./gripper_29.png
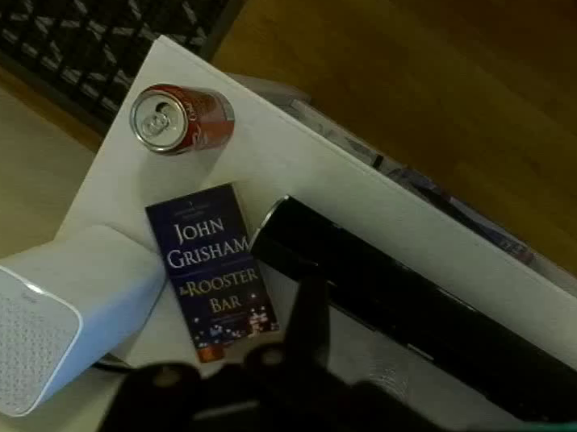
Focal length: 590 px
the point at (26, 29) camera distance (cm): 149.4
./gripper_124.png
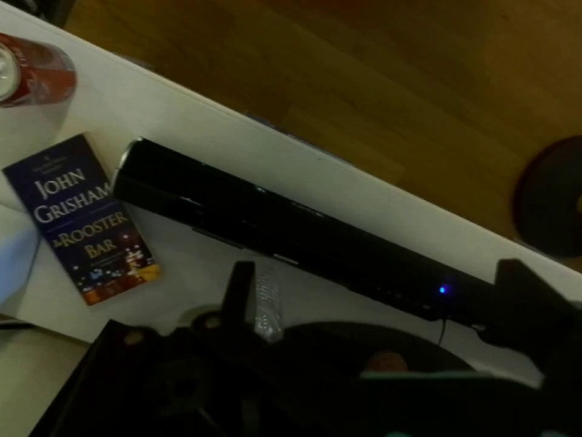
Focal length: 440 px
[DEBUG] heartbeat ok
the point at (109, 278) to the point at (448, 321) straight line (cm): 45.7
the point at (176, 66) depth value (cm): 107.5
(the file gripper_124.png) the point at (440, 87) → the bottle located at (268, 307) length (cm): 87.1
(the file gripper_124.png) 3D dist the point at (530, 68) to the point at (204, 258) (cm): 97.2
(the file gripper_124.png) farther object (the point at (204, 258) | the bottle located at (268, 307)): point at (204, 258)
